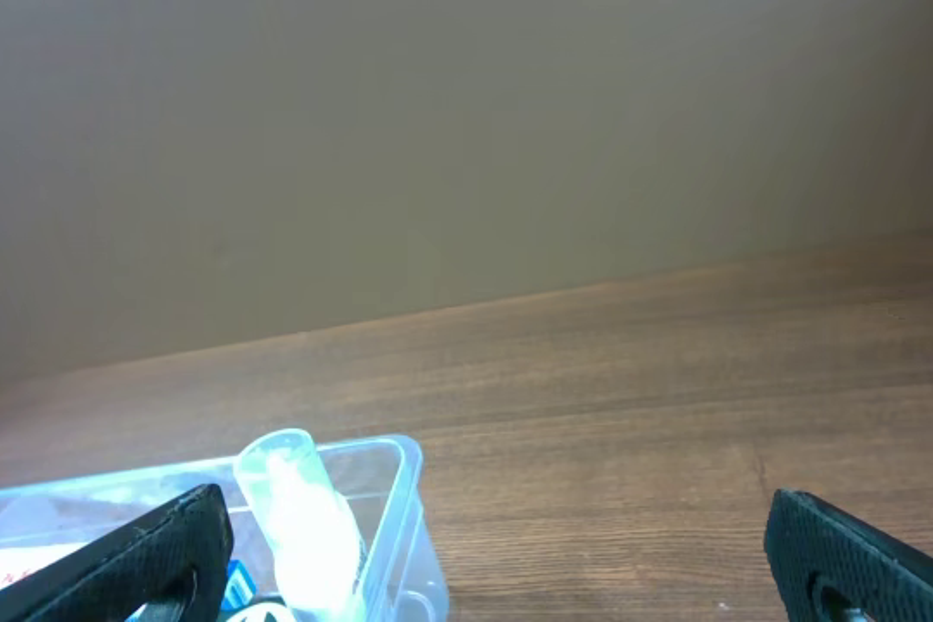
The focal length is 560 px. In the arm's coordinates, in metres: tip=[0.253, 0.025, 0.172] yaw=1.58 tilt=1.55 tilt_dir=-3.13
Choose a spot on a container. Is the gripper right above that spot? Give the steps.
Container: pixel (59, 512)
Going straight down, the gripper lands: below the image
Offset right in the image ≈ -0.291 m
Offset up in the image ≈ 0.164 m
Image right, in the arm's axes = (cos(yaw), sin(yaw)) = (cos(1.58), sin(1.58)) = (-0.009, 1.000)
Image up, in the arm's axes = (-sin(yaw), cos(yaw)) = (-1.000, -0.009)
Move = offset right * image right + offset up * image up = -0.291 * (-0.009, 1.000) + 0.164 * (-1.000, -0.009) = (-0.161, -0.292) m
Goal = tip + move = (0.253, 0.025) + (-0.161, -0.292) = (0.092, -0.267) m
Distance to move = sqrt((-0.161)^2 + (-0.292)^2) = 0.333 m
Lined up (within 0.02 m)? 0.333 >= 0.02, so no
